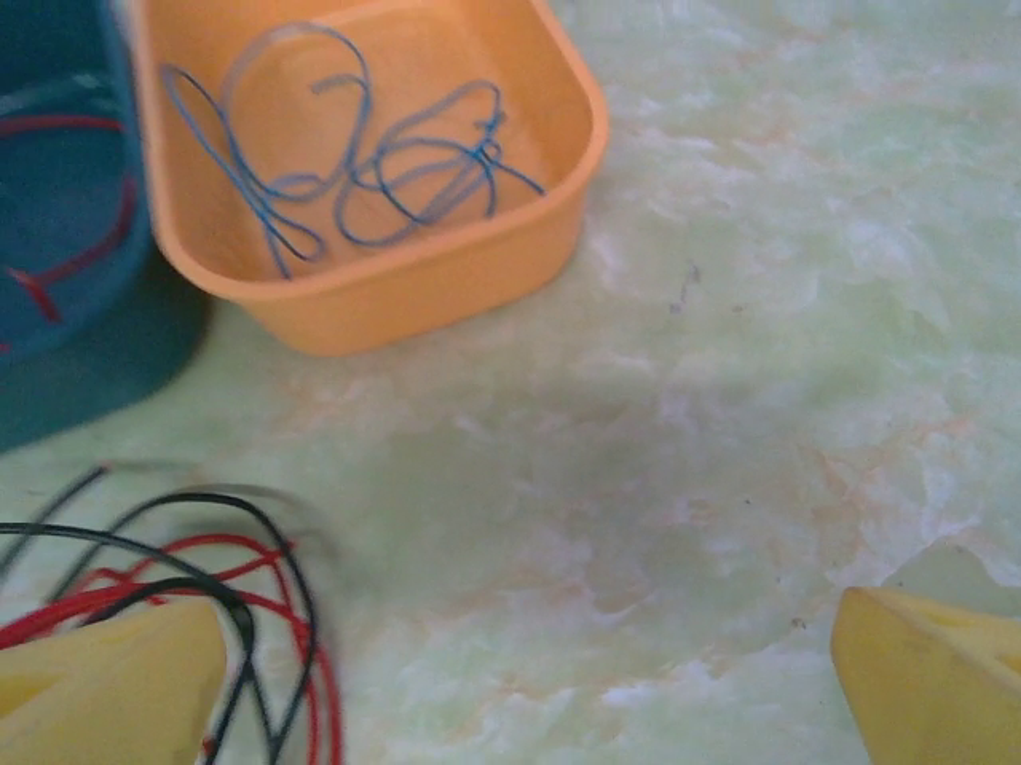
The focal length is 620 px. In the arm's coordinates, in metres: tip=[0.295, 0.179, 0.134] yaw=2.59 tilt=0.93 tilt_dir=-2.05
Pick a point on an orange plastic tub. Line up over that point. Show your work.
Orange plastic tub: at (362, 298)
Where the gripper would land: (562, 672)
Offset right in the picture ~ -0.059 m
Offset up in the picture ~ 0.114 m
Picture right, in the arm's axes = (cos(yaw), sin(yaw)) = (cos(2.59), sin(2.59)) = (-0.852, 0.524)
Picture up, in the arm's axes = (-sin(yaw), cos(yaw)) = (-0.524, -0.852)
Move = offset right * picture right + offset up * picture up = -0.059 * (-0.852, 0.524) + 0.114 * (-0.524, -0.852) = (-0.009, -0.128) m
Goal = tip + move = (0.295, 0.179) + (-0.009, -0.128) = (0.286, 0.051) m
Length of the move = sqrt((-0.009)**2 + (-0.128)**2) = 0.128 m
Already lined up (within 0.02 m)? 0.128 >= 0.02, so no
